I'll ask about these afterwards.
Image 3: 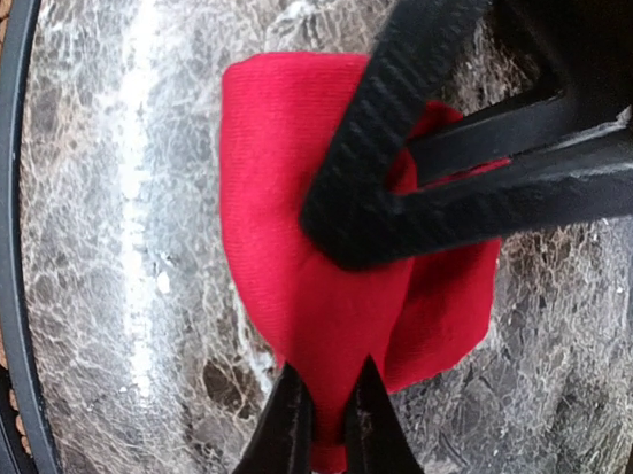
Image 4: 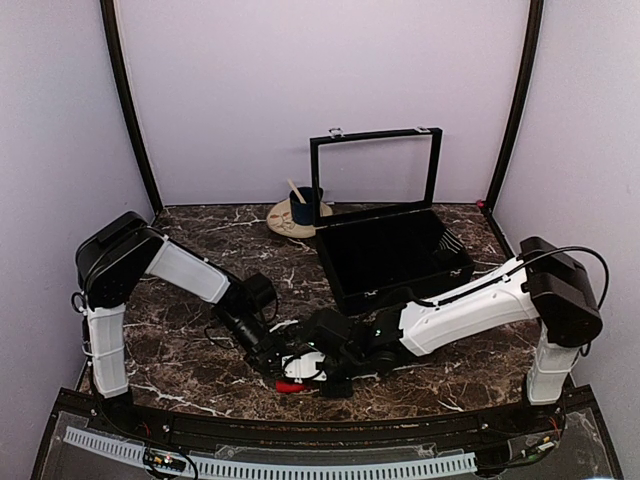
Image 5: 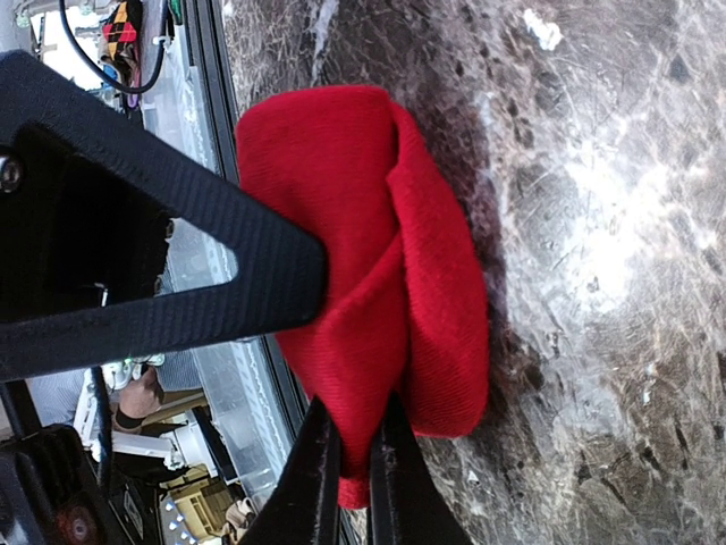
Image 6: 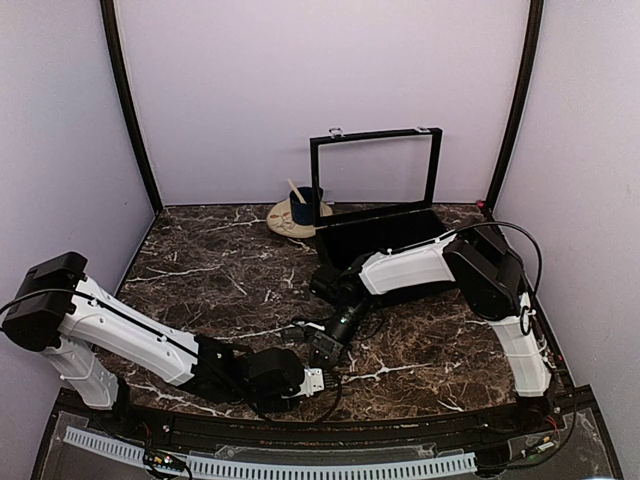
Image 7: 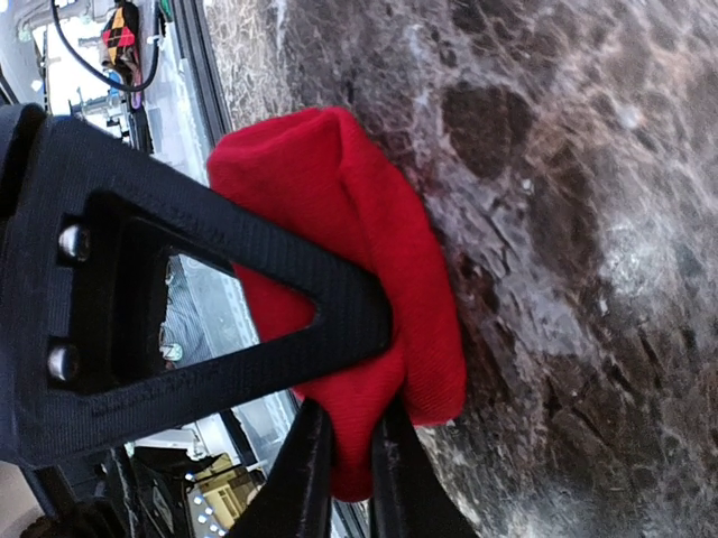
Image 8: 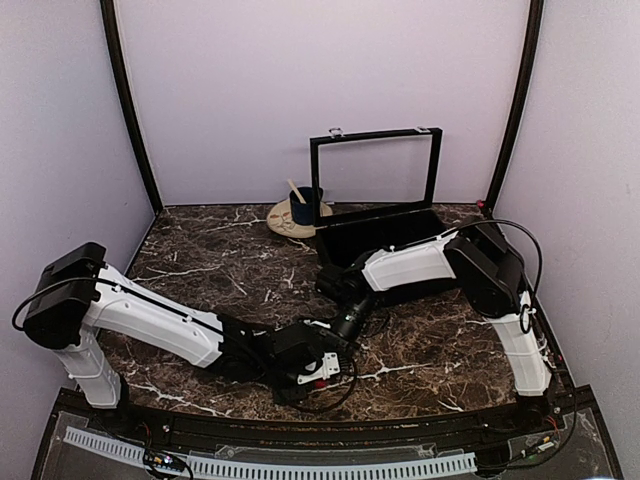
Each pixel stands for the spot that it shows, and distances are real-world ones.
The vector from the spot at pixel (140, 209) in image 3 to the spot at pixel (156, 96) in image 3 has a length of 28 mm.
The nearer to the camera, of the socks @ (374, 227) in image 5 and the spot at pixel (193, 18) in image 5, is the socks @ (374, 227) in image 5.
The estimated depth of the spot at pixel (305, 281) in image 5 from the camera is 68 mm.
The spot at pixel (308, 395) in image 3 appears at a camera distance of 68 mm.
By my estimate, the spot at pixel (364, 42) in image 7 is 70 mm from the camera.
